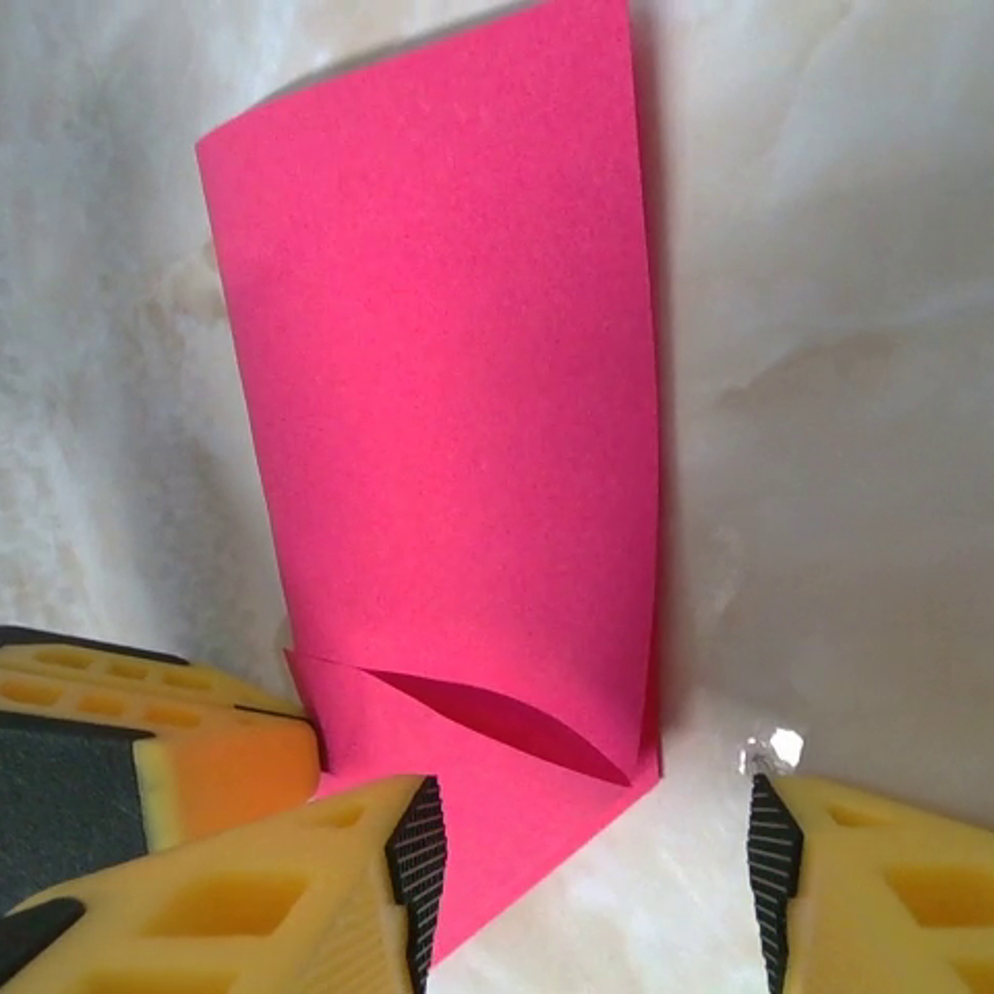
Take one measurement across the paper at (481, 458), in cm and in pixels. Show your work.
Real size ≈ 12.1 cm
Edge pixels: (407, 55), (556, 865)
Size in pixels = √((556 - 407)² + (865 - 55)²) = 824 px
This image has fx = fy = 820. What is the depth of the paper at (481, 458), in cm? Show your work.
Distance from the camera = focal length · real size / size in pixels = 820 · 12.1 / 824 = 12.0 cm
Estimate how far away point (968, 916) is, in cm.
7.1
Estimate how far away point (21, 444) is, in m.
0.285
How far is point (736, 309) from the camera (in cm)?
8.8
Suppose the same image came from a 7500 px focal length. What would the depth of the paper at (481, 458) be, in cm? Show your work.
Distance from the camera = focal length · real size / size in pixels = 7500 · 12.1 / 824 = 110.1 cm
